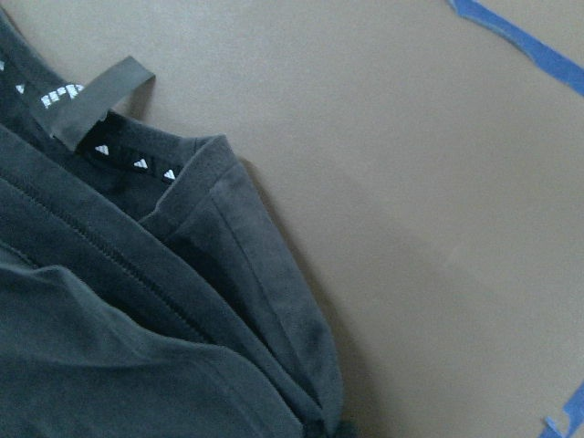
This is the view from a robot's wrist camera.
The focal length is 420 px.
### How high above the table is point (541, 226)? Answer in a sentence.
Its height is 0.0 cm.

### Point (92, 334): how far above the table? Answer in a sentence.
It's 3.4 cm up.

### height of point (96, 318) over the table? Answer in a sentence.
It's 3.4 cm up.

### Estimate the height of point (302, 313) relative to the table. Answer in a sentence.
Its height is 1.6 cm.

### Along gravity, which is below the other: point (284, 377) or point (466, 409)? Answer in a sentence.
It's point (466, 409).

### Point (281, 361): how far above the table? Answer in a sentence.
Its height is 1.9 cm.

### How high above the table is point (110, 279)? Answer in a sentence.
It's 1.9 cm up.

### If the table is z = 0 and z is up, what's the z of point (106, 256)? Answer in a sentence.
Its height is 1.8 cm.

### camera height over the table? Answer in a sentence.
It's 19.9 cm up.

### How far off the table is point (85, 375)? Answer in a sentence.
It's 3.2 cm up.

